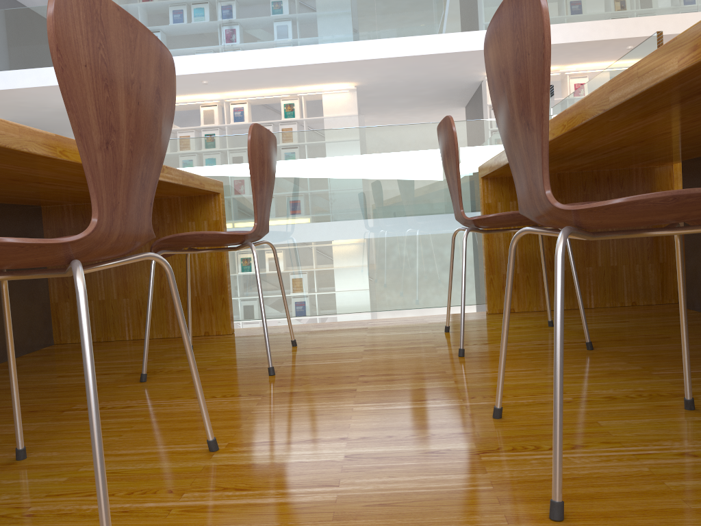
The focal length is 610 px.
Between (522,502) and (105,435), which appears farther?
(105,435)

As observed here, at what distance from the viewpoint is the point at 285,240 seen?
2.51m

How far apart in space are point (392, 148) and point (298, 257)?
0.59 metres

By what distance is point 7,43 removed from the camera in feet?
24.2

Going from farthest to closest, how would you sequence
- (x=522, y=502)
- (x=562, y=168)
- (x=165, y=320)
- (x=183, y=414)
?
1. (x=165, y=320)
2. (x=562, y=168)
3. (x=183, y=414)
4. (x=522, y=502)

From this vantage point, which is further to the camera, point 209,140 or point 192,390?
point 209,140

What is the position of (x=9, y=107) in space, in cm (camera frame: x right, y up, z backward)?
(-460, 210, -819)

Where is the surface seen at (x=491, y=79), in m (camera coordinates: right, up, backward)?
(0.24, 0.31, -1.01)

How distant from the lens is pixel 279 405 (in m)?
1.36

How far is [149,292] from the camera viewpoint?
66.9 inches

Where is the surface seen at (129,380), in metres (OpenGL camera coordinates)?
(-0.62, -0.33, -1.71)

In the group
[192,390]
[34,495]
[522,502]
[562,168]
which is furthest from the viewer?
[562,168]

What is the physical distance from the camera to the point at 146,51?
87 cm

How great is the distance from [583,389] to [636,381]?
0.14m

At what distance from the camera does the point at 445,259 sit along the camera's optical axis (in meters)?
2.53

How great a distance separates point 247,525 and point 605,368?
3.41ft

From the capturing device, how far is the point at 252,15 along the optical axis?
282 inches

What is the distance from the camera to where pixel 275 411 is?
4.32 feet

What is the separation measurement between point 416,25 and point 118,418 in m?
6.64

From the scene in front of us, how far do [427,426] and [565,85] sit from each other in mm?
8023

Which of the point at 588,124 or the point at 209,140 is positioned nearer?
the point at 588,124

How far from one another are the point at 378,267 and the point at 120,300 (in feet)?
3.42

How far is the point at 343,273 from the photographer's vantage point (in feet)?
8.28
